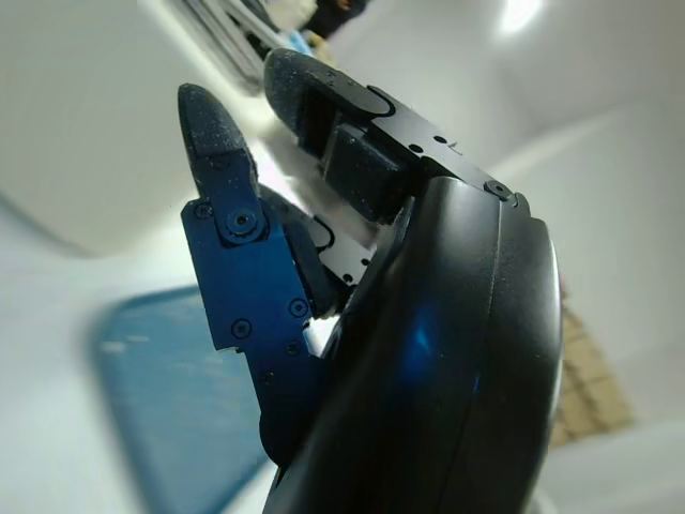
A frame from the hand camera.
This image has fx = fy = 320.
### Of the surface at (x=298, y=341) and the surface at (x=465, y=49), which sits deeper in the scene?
the surface at (x=465, y=49)

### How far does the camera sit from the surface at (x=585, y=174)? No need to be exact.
roughly 293 centimeters

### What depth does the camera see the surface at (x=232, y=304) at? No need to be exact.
roughly 7 centimeters

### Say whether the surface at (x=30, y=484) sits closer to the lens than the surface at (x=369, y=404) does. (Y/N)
N

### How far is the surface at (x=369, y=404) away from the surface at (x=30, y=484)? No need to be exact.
roughly 20 centimeters

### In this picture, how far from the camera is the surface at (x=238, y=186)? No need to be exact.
roughly 8 centimeters

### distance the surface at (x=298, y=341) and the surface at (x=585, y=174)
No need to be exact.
roughly 378 centimeters

